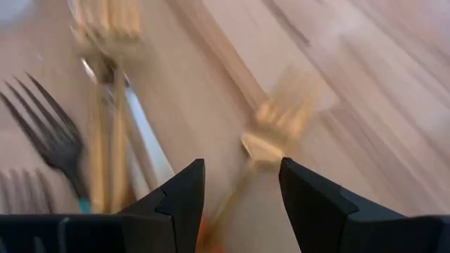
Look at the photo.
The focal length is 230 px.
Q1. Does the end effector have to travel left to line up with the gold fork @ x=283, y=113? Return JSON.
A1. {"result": false}

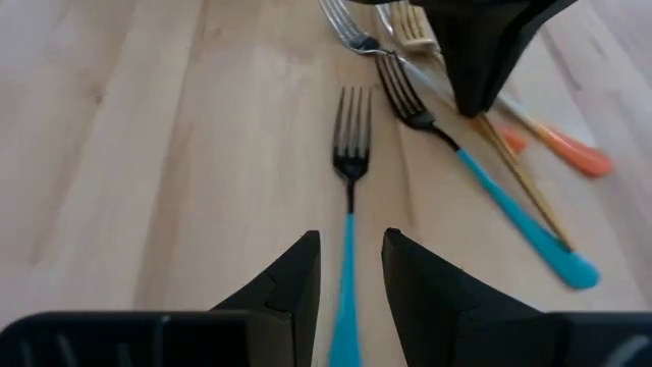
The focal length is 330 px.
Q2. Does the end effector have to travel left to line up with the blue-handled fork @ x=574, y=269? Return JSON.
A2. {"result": false}

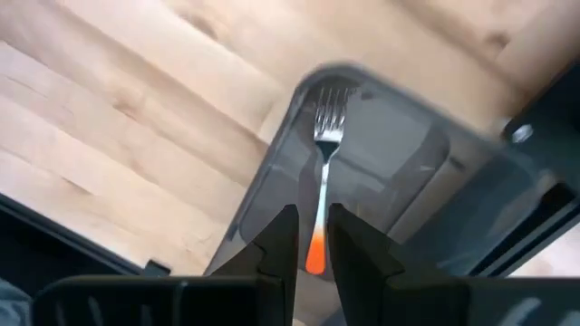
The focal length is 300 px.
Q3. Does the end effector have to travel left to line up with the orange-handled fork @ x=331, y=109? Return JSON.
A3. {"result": false}

